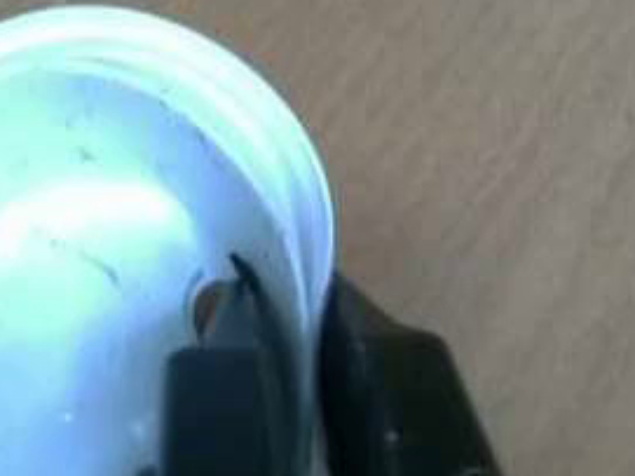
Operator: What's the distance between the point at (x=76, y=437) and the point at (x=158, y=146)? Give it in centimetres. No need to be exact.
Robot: Close to 4cm.
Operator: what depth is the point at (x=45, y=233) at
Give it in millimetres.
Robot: The camera is 140mm from the point at (x=45, y=233).
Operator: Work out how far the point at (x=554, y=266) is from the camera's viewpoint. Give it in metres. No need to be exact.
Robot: The point at (x=554, y=266) sits about 0.13m away.
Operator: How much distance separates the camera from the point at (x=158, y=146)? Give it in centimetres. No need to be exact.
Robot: The depth is 14cm.
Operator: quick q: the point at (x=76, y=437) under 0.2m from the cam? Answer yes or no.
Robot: yes
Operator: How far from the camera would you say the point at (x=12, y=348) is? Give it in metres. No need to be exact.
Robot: It's roughly 0.14m from the lens.
